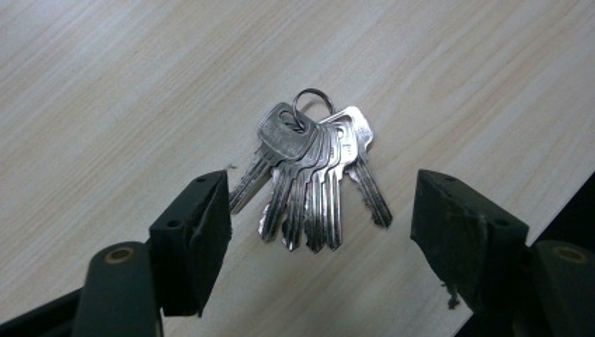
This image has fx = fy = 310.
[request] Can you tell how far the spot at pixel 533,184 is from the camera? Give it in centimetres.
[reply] Around 12.2 centimetres.
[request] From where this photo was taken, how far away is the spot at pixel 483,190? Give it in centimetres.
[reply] 12.3 centimetres, roughly.
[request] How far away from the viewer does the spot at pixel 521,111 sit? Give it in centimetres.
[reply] Around 12.9 centimetres.
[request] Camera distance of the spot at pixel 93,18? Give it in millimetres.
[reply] The spot at pixel 93,18 sits about 157 millimetres away.
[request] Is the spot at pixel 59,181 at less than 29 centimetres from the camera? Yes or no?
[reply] yes
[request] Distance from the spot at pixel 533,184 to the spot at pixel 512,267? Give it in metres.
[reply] I get 0.075 metres.
